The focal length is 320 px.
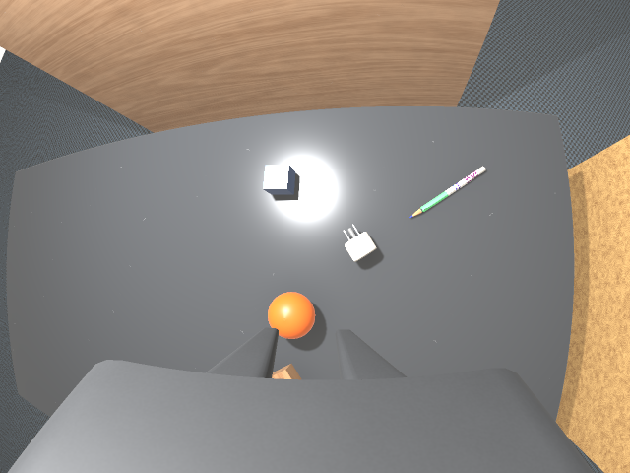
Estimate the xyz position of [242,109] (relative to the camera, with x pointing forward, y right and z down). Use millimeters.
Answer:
(1067, -260, -454)

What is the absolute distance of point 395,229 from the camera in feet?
1.265

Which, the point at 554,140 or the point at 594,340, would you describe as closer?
the point at 554,140

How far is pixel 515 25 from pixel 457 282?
1.563 metres

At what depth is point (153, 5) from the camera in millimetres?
505

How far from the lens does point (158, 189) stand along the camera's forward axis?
1.514ft

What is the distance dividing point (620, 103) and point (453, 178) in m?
1.594

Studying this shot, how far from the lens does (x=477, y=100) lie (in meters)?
1.140

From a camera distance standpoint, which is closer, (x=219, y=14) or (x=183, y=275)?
(x=183, y=275)

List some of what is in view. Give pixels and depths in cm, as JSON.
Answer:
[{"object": "pencil", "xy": [449, 191], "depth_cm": 36.9}, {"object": "charger", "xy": [359, 244], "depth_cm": 36.3}, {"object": "ball", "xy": [291, 314], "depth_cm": 34.6}, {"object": "block", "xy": [279, 179], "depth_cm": 38.7}]

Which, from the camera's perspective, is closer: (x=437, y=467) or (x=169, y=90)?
(x=437, y=467)

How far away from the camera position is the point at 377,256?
38.7 centimetres

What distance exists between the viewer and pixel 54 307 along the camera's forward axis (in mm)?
503

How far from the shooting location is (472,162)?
0.371 metres

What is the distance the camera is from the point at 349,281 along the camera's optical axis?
1.284 ft

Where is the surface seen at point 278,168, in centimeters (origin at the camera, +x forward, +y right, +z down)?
(38.9, -4.6, -8.5)

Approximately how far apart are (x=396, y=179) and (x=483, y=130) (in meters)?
0.143

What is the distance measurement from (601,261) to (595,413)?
31.9 cm
